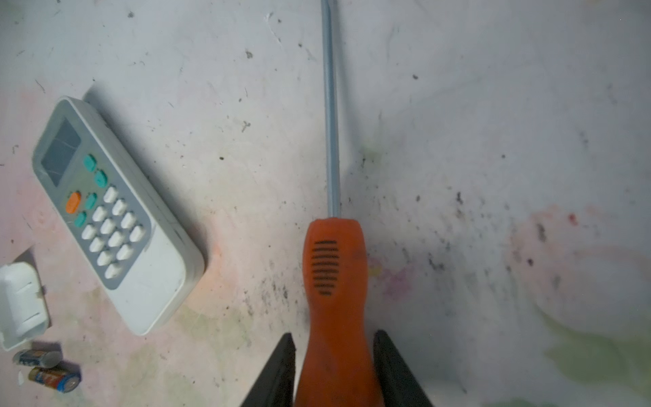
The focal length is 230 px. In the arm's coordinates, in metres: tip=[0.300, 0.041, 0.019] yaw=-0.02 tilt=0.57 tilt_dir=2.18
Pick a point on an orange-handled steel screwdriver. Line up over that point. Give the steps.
Orange-handled steel screwdriver: at (335, 282)
Spot straight below the gripper: (328, 344)
Error right in the picture ≈ 0.007 m
Error up in the picture ≈ 0.028 m
Picture right, in the arm's axes = (cos(yaw), sin(yaw)) = (cos(-0.02), sin(-0.02)) = (1.000, -0.020)
Picture up, in the arm's axes = (-sin(yaw), cos(yaw)) = (0.020, 1.000)
Move = error right · picture right + error up · picture up = 0.007 · (1.000, -0.020) + 0.028 · (0.020, 1.000) = (0.008, 0.028) m
New position = tip + move = (0.300, 0.041) + (0.008, 0.028) = (0.308, 0.069) m
Distance to move = √(0.008² + 0.028²) = 0.029 m
Lined up before the move (within 0.02 m)? 0.029 ≥ 0.02, so no
